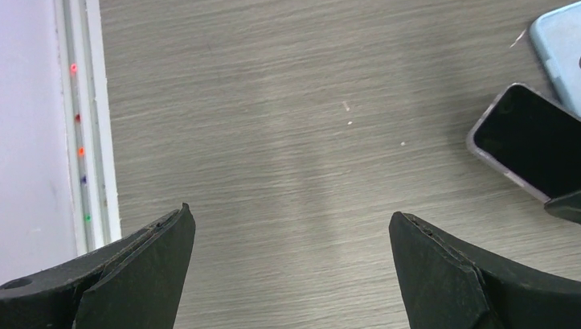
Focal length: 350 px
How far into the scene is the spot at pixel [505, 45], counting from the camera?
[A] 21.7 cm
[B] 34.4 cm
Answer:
[B] 34.4 cm
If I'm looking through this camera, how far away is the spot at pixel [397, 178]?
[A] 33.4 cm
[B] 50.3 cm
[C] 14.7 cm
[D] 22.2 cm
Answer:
[A] 33.4 cm
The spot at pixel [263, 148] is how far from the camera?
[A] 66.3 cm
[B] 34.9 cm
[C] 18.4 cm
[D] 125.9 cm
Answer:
[B] 34.9 cm
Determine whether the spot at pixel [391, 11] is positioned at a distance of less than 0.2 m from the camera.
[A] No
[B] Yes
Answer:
[A] No
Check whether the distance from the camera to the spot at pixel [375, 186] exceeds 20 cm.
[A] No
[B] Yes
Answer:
[B] Yes
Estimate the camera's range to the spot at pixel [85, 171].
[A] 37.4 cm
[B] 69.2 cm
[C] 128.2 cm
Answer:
[A] 37.4 cm
